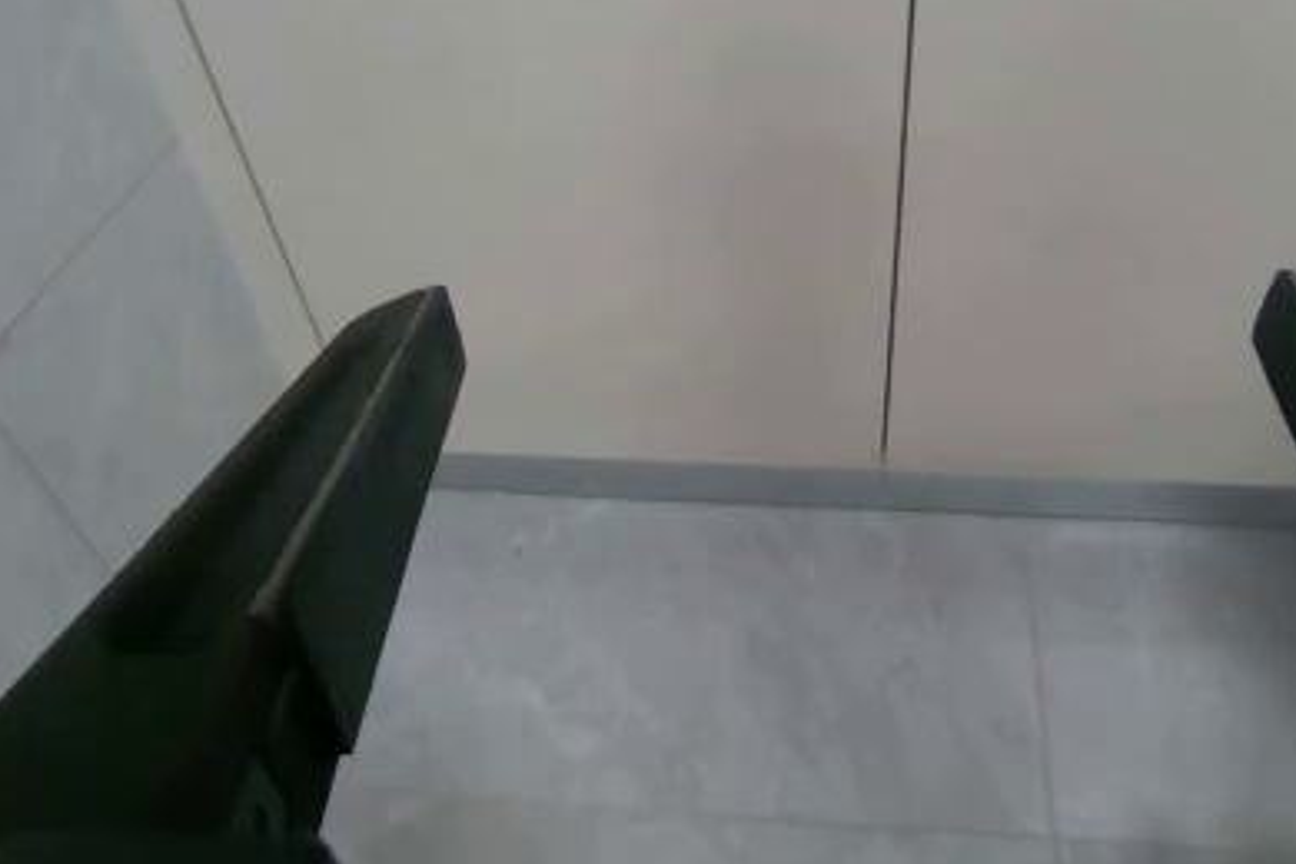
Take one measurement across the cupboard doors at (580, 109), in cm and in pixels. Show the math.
Real size ≈ 37.8 cm
Edges: (227, 109), (898, 109)
Apparent size = 898 − 227 = 671 px
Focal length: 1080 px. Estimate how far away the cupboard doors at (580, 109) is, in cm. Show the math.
Depth = focal length × real size / apparent size = 1080 × 37.8 / 671 = 60.8 cm
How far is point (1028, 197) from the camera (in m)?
0.623
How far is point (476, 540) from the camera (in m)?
0.895
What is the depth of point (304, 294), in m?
0.707
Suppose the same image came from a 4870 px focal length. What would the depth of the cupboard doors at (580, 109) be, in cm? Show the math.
Depth = focal length × real size / apparent size = 4870 × 37.8 / 671 = 274.3 cm
